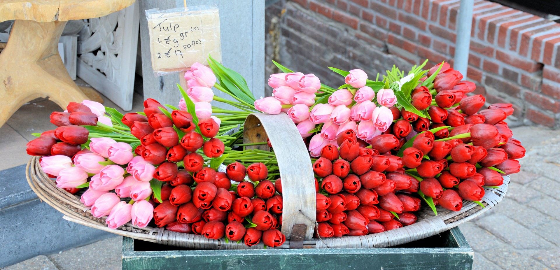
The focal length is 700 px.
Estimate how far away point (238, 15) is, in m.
1.792
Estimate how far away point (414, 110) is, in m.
1.066
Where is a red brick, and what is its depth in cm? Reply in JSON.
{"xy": [518, 61], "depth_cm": 221.0}
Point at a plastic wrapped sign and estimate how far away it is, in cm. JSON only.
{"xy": [183, 37], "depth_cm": 124.0}
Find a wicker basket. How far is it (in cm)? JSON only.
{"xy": [291, 204], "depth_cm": 98.5}
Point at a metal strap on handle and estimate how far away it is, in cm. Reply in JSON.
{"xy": [288, 166], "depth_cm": 99.0}
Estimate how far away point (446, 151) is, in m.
1.041
